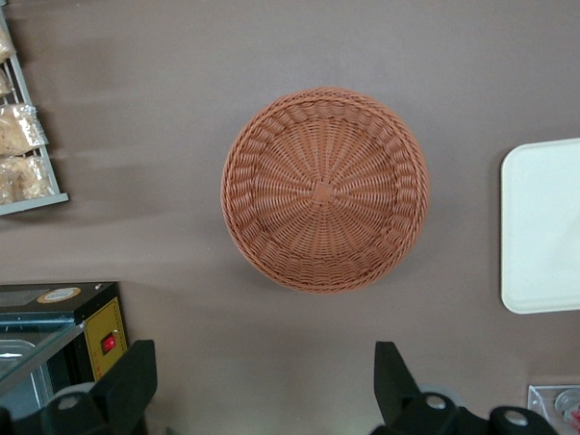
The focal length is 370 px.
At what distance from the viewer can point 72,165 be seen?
61.2 centimetres

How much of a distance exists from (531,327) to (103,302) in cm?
69.5

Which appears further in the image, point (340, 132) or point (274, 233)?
point (274, 233)

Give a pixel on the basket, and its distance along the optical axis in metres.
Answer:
(324, 189), 0.573 metres

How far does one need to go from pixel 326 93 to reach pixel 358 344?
40.8 centimetres

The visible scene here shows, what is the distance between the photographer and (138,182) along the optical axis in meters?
0.608

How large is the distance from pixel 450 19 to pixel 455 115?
0.427ft

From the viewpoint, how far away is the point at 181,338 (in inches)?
25.89

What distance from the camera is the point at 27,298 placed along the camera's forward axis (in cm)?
58.9

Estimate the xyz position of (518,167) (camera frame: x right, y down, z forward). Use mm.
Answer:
(339, -73, 546)

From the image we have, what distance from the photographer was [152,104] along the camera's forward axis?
0.581 meters

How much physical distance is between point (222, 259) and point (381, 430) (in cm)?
55.2

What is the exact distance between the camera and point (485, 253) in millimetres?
578

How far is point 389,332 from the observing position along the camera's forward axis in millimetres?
620

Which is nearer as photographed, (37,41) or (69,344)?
(69,344)

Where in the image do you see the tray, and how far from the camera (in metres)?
(553, 223), 0.558 metres

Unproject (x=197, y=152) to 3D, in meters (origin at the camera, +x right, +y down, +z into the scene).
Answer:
(-0.144, -0.101, 0.589)

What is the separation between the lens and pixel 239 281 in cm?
62.6
